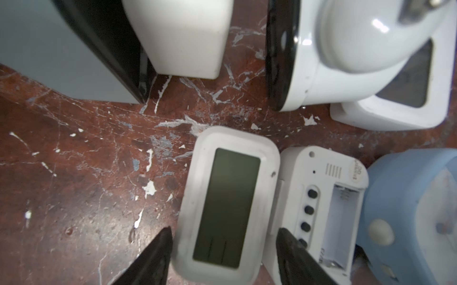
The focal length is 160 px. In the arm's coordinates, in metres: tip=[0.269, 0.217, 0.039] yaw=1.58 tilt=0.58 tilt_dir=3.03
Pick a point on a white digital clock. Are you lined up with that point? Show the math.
White digital clock: at (227, 202)
Where the gripper would land: (224, 234)
Offset right in the image ~ 0.002 m
Offset up in the image ~ 0.017 m
Image right, in the arm's axes = (cos(yaw), sin(yaw)) = (cos(1.58), sin(1.58)) = (-0.009, 1.000)
Image up, in the arm's axes = (-sin(yaw), cos(yaw)) = (-1.000, -0.009)
Move = offset right * image right + offset up * image up = 0.002 * (-0.009, 1.000) + 0.017 * (-1.000, -0.009) = (-0.017, 0.002) m
Goal = tip + move = (0.269, 0.217) + (-0.017, 0.002) = (0.252, 0.219) m
Length of the move = sqrt((-0.017)**2 + 0.002**2) = 0.017 m
Lined up (within 0.02 m)? 0.017 < 0.02, so yes
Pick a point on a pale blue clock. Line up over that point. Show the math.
Pale blue clock: at (407, 209)
Where the gripper would land: (224, 234)
Offset right in the image ~ 0.105 m
Offset up in the image ~ 0.016 m
Image right, in the arm's axes = (cos(yaw), sin(yaw)) = (cos(1.58), sin(1.58)) = (-0.009, 1.000)
Image up, in the arm's axes = (-sin(yaw), cos(yaw)) = (-1.000, -0.009)
Move = offset right * image right + offset up * image up = 0.105 * (-0.009, 1.000) + 0.016 * (-1.000, -0.009) = (-0.017, 0.105) m
Goal = tip + move = (0.269, 0.217) + (-0.017, 0.105) = (0.252, 0.322) m
Length of the move = sqrt((-0.017)**2 + 0.105**2) = 0.106 m
Lined up before moving (within 0.02 m)? 0.106 >= 0.02, so no
